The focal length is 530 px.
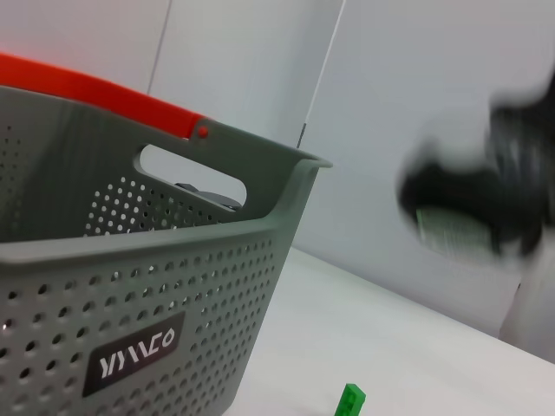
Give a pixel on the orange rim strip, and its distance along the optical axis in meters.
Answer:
(95,91), 0.448 meters

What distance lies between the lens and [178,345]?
0.26 meters

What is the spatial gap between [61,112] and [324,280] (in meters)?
0.45

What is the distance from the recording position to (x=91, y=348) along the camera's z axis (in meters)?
0.20

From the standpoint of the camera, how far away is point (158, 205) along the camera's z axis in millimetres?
442

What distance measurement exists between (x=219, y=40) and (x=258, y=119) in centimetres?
15.4

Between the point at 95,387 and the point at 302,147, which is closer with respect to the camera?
the point at 95,387

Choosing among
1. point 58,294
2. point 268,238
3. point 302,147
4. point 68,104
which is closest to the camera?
point 58,294

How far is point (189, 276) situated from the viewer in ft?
0.79

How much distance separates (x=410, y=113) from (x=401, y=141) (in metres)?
0.04

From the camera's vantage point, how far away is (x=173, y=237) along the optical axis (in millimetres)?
212

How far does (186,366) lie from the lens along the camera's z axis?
0.901ft

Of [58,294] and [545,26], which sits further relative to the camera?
[545,26]

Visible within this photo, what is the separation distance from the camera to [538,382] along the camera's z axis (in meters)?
0.63

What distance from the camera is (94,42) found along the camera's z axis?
1.519 feet

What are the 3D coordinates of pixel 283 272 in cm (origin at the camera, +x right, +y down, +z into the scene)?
(1.6, 8.6, 73.9)

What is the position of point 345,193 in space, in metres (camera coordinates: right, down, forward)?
(0.118, -0.028, 0.846)

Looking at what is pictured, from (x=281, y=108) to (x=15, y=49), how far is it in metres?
0.44
